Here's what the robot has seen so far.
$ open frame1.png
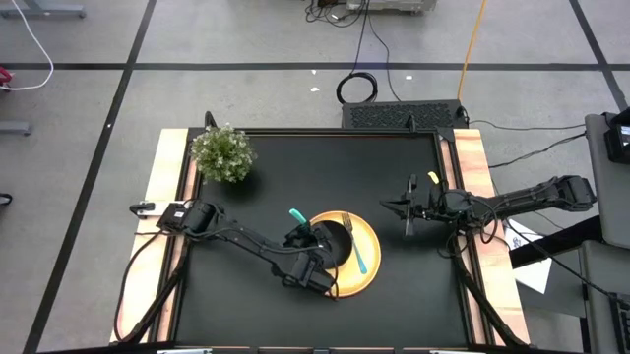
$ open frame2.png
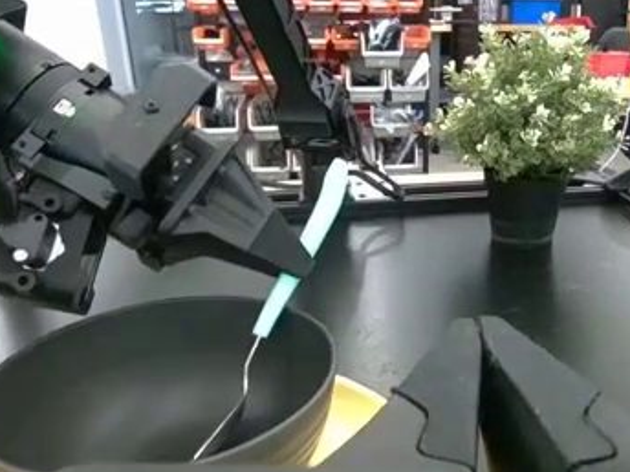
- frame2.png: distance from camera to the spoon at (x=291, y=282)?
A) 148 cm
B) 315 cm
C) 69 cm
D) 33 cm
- D
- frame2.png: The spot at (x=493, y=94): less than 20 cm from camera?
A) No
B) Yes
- A
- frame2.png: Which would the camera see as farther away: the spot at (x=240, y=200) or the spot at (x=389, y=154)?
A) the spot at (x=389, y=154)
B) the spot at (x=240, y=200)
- A
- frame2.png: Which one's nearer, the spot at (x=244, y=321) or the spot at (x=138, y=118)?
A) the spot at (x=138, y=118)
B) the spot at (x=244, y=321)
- A
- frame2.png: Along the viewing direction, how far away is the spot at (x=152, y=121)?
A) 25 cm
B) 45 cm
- A
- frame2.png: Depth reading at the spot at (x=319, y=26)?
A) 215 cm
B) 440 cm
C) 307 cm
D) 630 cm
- A
